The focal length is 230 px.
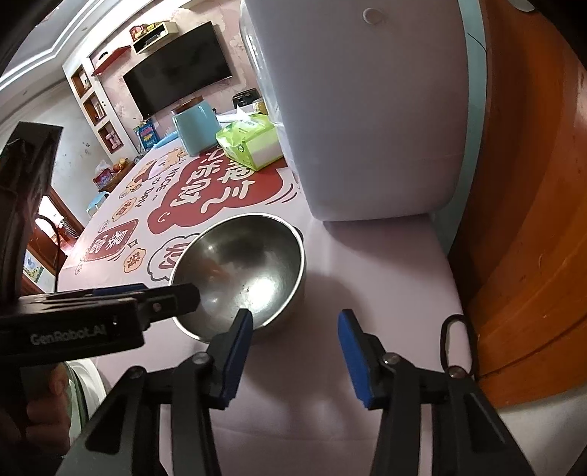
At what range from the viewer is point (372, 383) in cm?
6.4

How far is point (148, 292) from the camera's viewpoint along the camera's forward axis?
10.4 centimetres

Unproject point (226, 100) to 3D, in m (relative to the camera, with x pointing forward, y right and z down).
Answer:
(1.826, -0.627, -1.301)

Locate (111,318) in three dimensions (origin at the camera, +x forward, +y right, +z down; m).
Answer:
(0.065, -0.071, 0.030)

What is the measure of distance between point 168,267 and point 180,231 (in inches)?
2.57

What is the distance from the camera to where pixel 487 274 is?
13.0 cm

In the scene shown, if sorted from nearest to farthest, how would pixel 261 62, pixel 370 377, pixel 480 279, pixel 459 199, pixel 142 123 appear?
1. pixel 370 377
2. pixel 261 62
3. pixel 480 279
4. pixel 459 199
5. pixel 142 123

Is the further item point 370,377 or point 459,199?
point 459,199

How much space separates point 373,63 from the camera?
10.3cm

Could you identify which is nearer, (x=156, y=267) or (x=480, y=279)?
(x=480, y=279)

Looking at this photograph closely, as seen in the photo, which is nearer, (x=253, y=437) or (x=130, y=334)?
(x=130, y=334)

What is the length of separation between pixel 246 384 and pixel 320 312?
0.275 ft

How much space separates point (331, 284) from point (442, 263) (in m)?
0.10

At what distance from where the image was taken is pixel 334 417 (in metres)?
0.12

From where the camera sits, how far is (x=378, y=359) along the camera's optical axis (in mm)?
73

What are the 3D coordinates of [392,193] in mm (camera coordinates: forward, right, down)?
(180, 83, -39)

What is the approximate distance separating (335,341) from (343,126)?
0.15m

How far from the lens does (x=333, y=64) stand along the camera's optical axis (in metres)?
0.11

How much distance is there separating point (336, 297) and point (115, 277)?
34.3 cm

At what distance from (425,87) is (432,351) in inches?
7.21

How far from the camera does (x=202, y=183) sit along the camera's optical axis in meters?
0.40

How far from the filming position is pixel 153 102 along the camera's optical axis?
1729 mm

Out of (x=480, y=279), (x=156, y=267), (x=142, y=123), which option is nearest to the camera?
(x=480, y=279)
